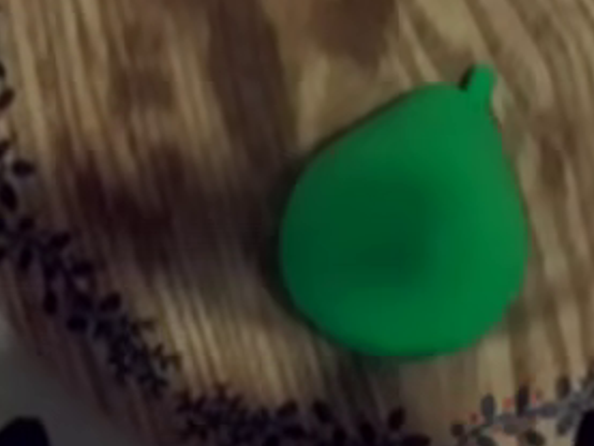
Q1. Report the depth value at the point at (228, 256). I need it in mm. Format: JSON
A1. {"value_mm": 272}

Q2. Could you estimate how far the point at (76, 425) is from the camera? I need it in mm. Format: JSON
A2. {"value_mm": 279}

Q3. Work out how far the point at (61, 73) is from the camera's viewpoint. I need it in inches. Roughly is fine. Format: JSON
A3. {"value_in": 11}

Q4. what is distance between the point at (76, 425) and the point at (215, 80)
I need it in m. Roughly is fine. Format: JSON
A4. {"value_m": 0.13}

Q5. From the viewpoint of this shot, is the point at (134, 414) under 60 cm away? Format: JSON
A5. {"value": true}

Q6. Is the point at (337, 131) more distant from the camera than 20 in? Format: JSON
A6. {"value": false}

